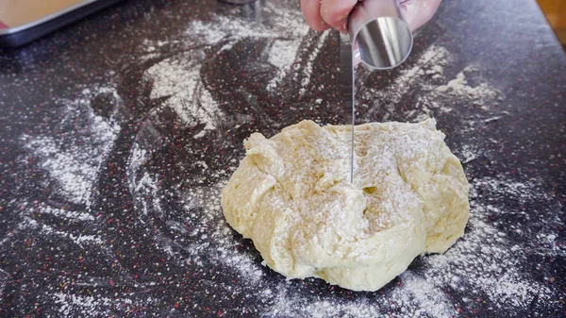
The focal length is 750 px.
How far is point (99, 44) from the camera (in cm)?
79.2
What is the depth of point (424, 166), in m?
0.588
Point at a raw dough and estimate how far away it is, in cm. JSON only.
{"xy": [346, 212], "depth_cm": 55.5}
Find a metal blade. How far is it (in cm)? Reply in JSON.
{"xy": [347, 90], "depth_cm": 68.0}
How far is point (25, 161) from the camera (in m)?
0.674
